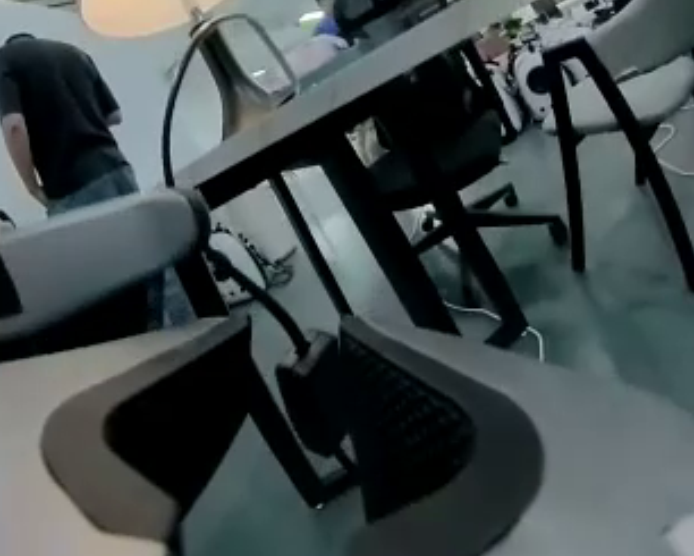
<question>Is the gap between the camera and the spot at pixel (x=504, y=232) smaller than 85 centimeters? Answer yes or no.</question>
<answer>No.</answer>
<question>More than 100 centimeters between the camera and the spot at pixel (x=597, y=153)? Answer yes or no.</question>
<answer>Yes.</answer>
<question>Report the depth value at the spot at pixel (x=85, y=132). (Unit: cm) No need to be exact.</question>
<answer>It's 87 centimeters away.</answer>
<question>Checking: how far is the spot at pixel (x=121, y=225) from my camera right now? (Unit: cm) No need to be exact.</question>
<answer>The depth is 8 centimeters.</answer>
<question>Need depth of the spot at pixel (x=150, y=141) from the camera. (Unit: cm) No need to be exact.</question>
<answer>The camera is 201 centimeters from the spot at pixel (x=150, y=141).</answer>
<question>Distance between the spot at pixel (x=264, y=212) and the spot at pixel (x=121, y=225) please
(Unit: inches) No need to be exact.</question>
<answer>Around 84 inches.</answer>
